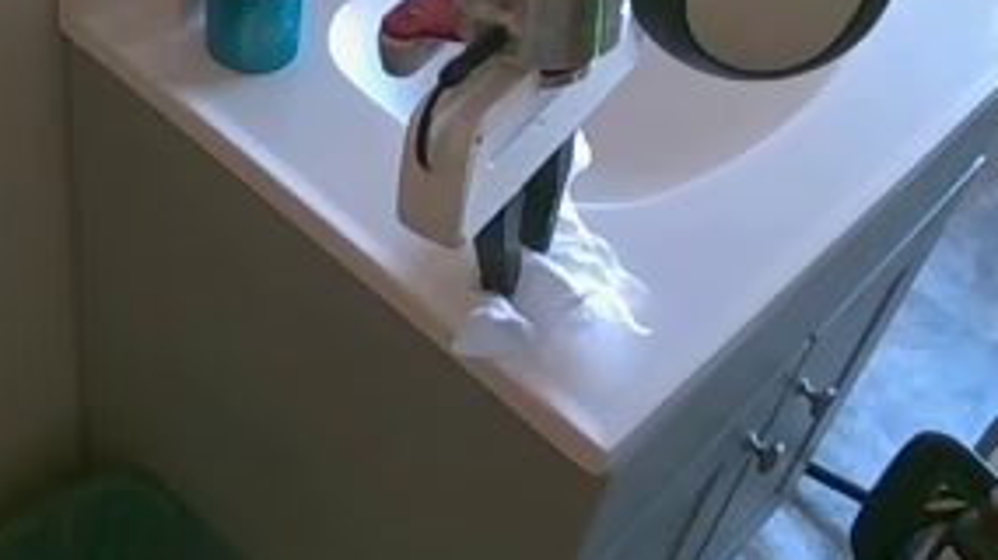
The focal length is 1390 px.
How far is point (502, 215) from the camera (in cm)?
72.1
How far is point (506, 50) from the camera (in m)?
0.652
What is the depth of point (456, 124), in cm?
63.1
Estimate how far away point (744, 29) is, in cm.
52.5
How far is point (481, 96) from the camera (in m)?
0.640
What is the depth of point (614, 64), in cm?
75.3
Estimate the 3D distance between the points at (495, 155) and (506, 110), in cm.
2.5
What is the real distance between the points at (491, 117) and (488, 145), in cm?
1.6
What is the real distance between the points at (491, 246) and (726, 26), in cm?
25.6
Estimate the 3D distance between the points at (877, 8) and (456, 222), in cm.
21.9
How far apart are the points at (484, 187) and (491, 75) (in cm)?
5.4
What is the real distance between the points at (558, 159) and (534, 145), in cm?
6.3
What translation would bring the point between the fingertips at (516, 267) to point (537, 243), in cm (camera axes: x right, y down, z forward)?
1.3, -1.3, 0.7
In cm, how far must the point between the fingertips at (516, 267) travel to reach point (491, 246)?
5.3
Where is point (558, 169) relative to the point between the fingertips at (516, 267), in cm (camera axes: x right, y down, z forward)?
2.1, -5.7, -3.3
